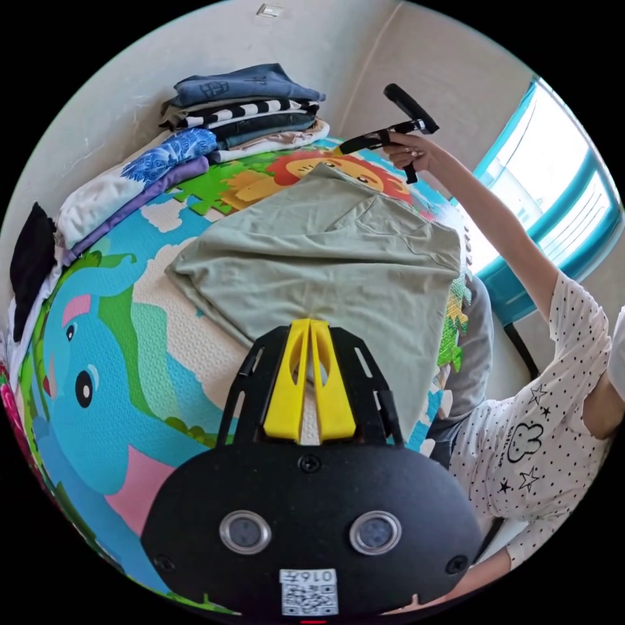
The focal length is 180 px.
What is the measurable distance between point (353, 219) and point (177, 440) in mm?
494

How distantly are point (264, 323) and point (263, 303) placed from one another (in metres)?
0.031

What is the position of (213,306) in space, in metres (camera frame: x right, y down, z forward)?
(-0.148, -0.016, 0.238)

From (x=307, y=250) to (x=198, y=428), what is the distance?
30.1 centimetres

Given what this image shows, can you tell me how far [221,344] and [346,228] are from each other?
0.310 metres

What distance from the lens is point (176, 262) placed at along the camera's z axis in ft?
0.750

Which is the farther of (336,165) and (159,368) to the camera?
(336,165)

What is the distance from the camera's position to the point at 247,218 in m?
0.315

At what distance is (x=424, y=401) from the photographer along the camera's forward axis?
0.780 feet

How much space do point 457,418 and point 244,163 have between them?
1.146m

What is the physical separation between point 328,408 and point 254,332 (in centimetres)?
18.8

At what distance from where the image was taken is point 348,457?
4.6 centimetres

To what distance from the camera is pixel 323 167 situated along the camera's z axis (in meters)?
0.452

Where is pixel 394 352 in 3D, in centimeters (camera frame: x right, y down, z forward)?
(12.1, 5.3, 26.5)

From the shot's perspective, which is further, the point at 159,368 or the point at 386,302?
the point at 386,302

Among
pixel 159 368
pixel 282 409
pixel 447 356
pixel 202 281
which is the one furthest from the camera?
pixel 447 356

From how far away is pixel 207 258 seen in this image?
24.5 cm

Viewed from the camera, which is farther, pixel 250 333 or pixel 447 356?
pixel 447 356

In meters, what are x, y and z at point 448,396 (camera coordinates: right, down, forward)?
(0.240, 0.143, 0.264)

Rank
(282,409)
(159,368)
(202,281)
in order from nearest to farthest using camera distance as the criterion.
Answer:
(282,409)
(159,368)
(202,281)

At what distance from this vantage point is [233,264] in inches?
10.08

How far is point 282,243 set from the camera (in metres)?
0.277

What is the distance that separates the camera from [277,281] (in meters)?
0.264
